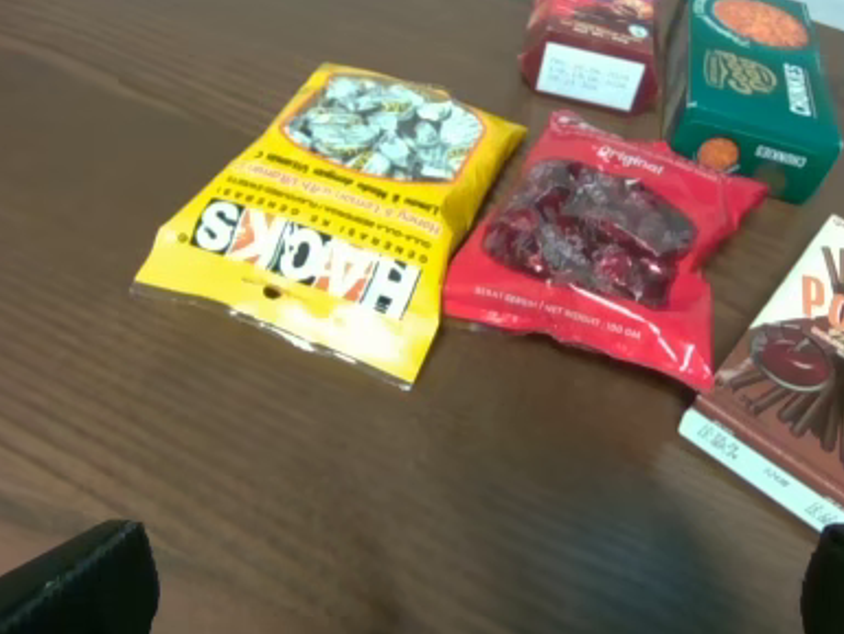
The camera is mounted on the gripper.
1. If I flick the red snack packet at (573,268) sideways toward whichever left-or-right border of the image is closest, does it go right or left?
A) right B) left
A
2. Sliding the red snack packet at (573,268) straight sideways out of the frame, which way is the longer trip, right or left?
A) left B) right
A
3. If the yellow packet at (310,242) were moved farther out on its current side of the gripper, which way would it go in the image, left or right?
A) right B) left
B
